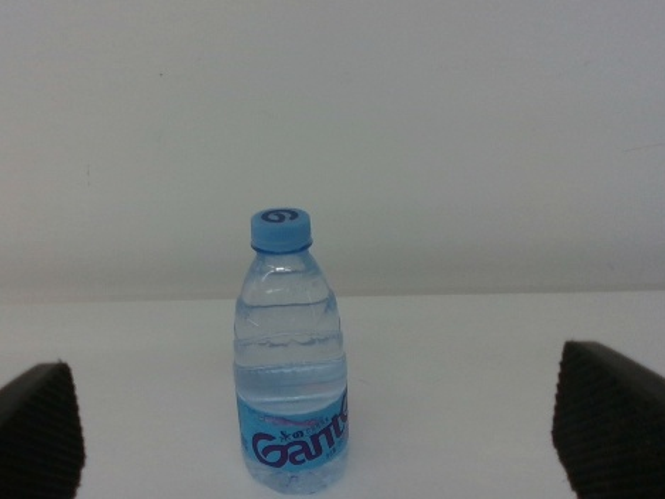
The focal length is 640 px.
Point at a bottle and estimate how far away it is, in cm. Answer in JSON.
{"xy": [289, 355], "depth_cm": 33.5}
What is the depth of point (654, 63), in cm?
57.1
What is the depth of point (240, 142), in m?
0.609
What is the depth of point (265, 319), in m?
0.329
